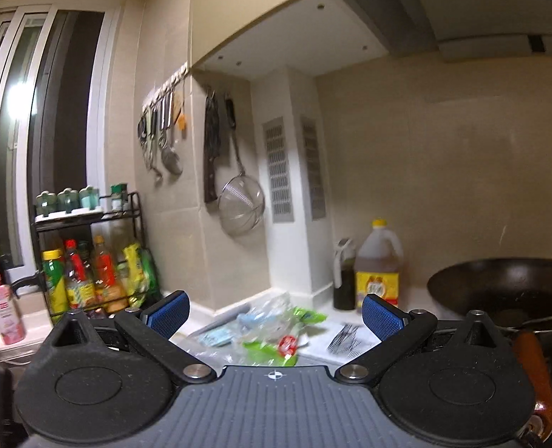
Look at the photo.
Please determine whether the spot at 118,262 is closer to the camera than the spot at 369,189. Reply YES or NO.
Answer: NO
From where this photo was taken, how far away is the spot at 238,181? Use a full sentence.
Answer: From the viewpoint of this photo, the spot at 238,181 is 0.687 m away.
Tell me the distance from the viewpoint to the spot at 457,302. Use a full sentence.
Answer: As far as I can tell, the spot at 457,302 is 0.411 m from the camera.
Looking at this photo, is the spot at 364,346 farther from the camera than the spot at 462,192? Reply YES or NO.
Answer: NO
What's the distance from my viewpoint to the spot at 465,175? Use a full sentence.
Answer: In camera coordinates, the spot at 465,175 has a depth of 0.552 m.
